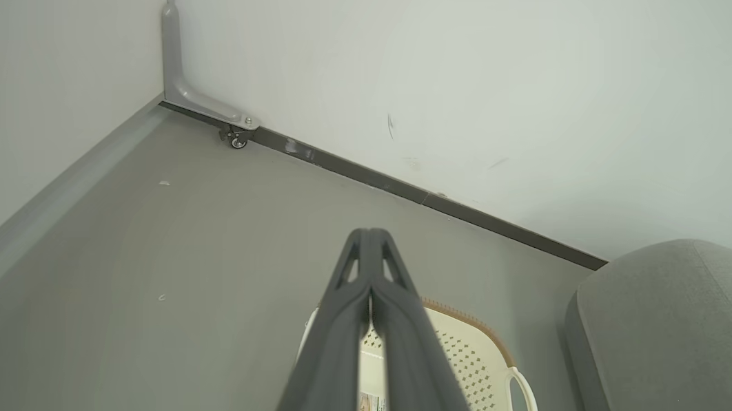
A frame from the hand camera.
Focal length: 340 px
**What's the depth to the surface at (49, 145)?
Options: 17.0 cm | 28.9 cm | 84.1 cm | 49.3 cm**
49.3 cm

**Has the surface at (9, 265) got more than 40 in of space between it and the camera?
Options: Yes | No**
No

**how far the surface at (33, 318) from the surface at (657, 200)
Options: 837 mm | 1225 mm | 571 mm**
1225 mm

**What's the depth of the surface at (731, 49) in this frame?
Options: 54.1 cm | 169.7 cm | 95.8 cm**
54.1 cm

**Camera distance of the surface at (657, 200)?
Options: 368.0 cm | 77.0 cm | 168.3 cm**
77.0 cm

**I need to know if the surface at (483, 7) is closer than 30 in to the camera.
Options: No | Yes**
Yes

